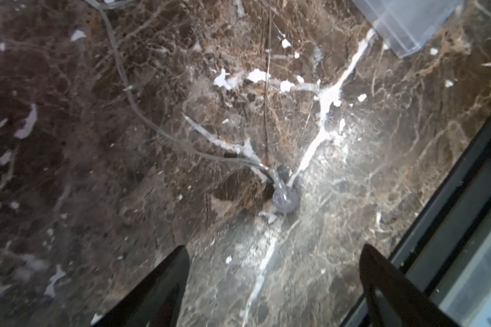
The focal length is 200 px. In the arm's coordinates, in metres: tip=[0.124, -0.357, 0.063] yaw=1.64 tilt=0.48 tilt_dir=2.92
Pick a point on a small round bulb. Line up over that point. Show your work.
Small round bulb: at (284, 198)
Spot straight below the gripper: (263, 217)
Error right in the picture ≈ 0.016 m
Error up in the picture ≈ 0.012 m
Picture right, in the arm's axes = (cos(yaw), sin(yaw)) = (cos(1.64), sin(1.64)) = (-0.069, 0.998)
Picture up, in the arm's axes = (-sin(yaw), cos(yaw)) = (-0.998, -0.069)
Move = error right × picture right + error up × picture up = 0.016 × (-0.069, 0.998) + 0.012 × (-0.998, -0.069) = (-0.013, 0.015) m
Goal = tip + move = (0.124, -0.357) + (-0.013, 0.015) = (0.111, -0.342) m
Length of the move = √((-0.013)² + 0.015²) = 0.01985 m
Lined up already (within 0.02 m)? 0.01985 < 0.02, so yes
